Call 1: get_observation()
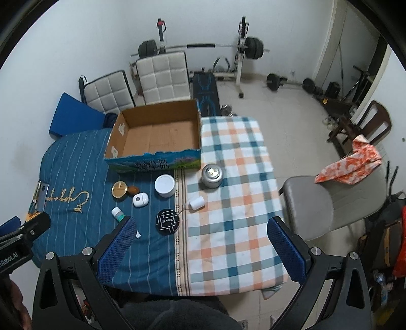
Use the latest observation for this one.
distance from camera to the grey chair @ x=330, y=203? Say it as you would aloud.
thirty inches
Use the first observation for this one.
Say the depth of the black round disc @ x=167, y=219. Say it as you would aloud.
eighteen inches
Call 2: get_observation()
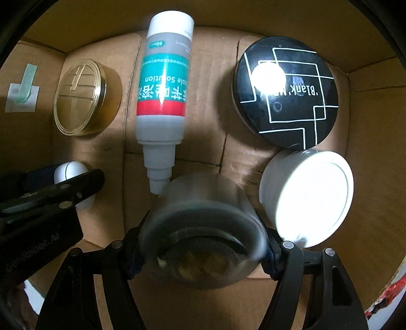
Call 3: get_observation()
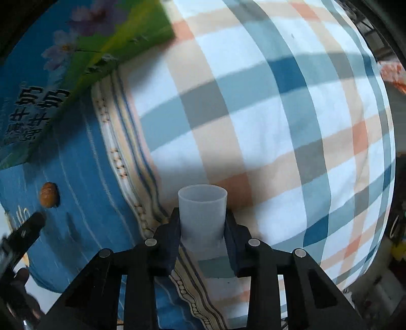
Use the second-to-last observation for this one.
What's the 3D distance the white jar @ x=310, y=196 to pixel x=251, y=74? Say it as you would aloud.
three inches
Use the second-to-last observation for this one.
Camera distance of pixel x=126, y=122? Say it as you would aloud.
four inches
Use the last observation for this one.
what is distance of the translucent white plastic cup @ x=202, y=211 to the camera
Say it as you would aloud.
four inches
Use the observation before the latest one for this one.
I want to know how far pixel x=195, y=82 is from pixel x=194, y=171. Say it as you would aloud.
three inches
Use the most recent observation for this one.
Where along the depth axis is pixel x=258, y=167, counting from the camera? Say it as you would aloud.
four inches
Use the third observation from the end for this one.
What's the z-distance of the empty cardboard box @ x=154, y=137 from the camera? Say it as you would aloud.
twenty-five inches
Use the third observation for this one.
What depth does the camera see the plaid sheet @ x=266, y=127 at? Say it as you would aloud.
four inches
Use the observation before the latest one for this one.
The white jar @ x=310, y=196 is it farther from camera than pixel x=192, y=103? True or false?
false
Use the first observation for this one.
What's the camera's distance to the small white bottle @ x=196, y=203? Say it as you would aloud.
nineteen inches
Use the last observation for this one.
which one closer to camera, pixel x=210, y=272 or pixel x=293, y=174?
pixel x=293, y=174
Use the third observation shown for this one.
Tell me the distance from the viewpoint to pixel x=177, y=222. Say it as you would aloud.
four inches
